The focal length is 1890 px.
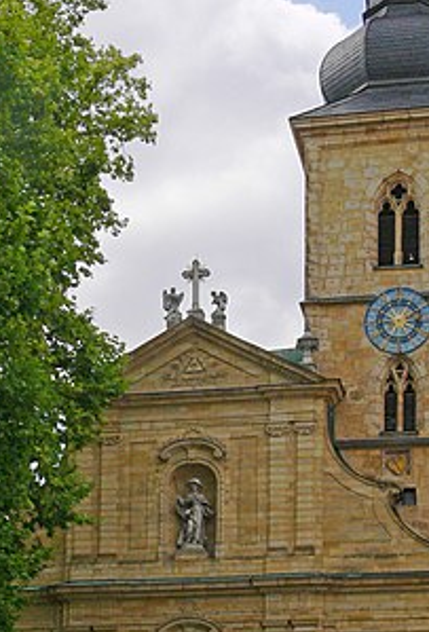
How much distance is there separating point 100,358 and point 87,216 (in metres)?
3.54

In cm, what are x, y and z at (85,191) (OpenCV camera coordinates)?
(-268, -259, 3935)

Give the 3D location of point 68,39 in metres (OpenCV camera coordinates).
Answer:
(-3.16, -5.99, 40.98)

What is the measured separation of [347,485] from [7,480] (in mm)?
23736

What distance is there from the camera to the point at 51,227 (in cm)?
3521

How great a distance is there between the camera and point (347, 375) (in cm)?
5949

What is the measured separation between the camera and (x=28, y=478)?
32.4 metres

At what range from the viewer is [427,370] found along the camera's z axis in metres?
58.7

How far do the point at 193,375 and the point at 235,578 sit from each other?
6190mm

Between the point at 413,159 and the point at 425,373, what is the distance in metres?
7.15

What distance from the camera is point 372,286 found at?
197 feet

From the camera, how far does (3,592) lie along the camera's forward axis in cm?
3340

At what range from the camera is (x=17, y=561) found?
3304 centimetres

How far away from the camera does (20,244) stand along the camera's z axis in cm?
3223

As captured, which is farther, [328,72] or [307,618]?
[328,72]

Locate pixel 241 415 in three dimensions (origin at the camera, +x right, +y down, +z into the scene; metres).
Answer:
(0.81, 2.92, 55.73)

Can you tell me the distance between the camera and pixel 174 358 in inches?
2225

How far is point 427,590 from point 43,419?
75.1 ft

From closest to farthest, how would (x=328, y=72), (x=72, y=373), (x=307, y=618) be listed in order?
1. (x=72, y=373)
2. (x=307, y=618)
3. (x=328, y=72)

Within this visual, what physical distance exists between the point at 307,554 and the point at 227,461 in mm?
3792

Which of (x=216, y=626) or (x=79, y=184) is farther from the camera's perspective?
(x=216, y=626)

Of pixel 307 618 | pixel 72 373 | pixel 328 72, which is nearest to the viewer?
pixel 72 373

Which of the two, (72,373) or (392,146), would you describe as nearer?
(72,373)
